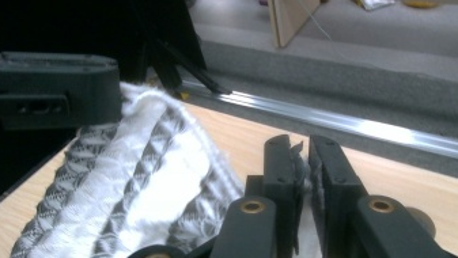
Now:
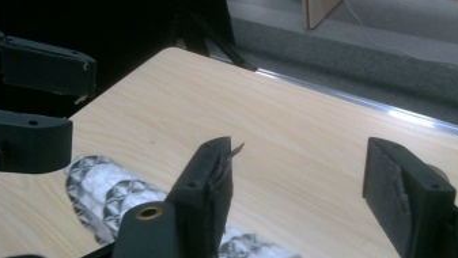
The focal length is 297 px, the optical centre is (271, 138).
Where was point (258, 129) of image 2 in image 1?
hidden
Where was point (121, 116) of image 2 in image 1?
hidden
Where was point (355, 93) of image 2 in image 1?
[331, 109]
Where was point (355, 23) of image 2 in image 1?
[325, 39]
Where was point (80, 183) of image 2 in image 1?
moved
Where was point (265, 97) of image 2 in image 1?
[236, 141]
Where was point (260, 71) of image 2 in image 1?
[234, 94]
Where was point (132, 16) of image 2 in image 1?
[96, 50]
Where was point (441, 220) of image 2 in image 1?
on the gripper
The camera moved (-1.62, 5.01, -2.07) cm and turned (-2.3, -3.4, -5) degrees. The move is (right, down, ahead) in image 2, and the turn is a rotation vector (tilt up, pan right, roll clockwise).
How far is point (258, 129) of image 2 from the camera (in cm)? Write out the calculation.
Same point in image 1: hidden, so can't triangulate
Estimated depth ≈ 43.6 cm
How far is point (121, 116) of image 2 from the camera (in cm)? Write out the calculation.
Same point in image 1: hidden, so can't triangulate
Estimated depth ≈ 50.0 cm
